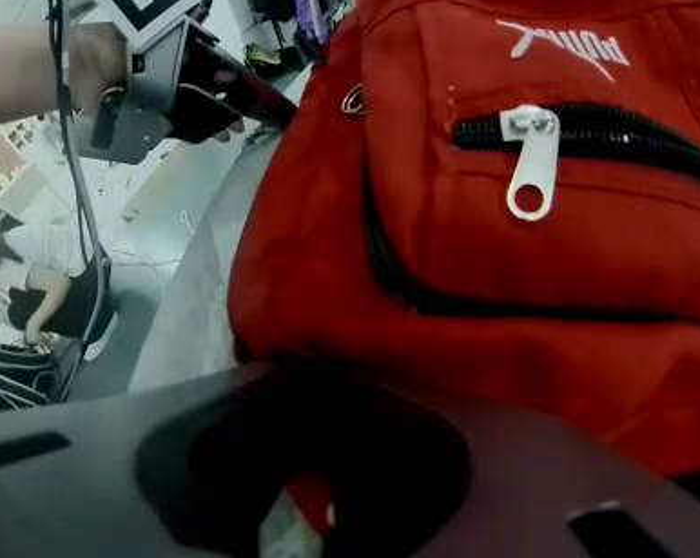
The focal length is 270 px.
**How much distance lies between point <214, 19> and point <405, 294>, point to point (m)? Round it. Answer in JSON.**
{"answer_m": 3.04}

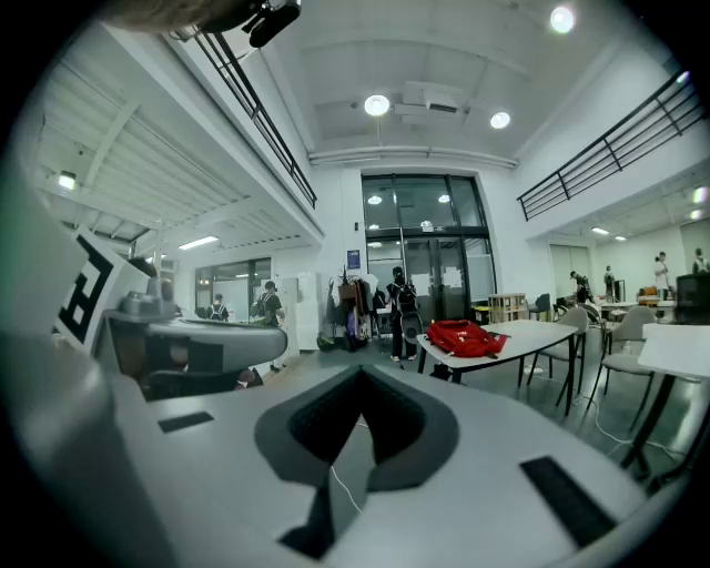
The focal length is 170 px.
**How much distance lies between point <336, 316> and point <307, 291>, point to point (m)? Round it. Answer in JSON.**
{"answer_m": 0.85}

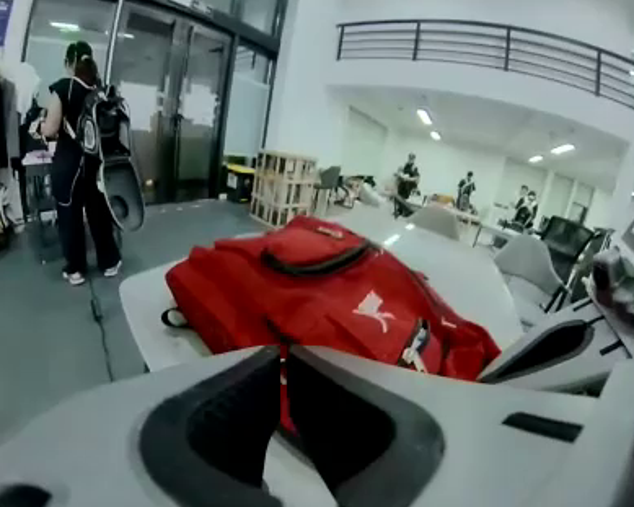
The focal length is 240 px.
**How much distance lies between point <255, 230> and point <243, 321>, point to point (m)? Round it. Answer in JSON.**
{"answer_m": 2.56}

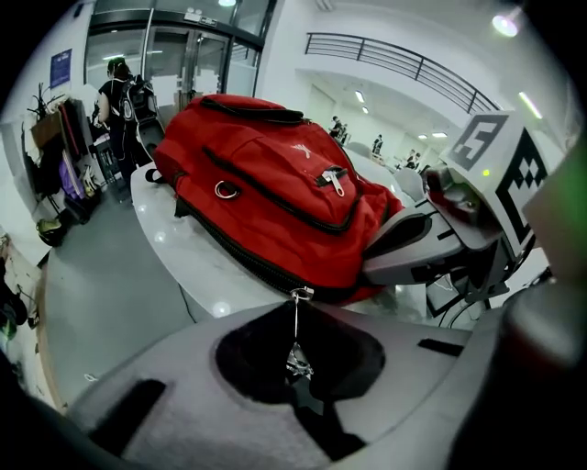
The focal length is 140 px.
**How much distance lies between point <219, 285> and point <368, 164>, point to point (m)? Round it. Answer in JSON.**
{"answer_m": 0.87}

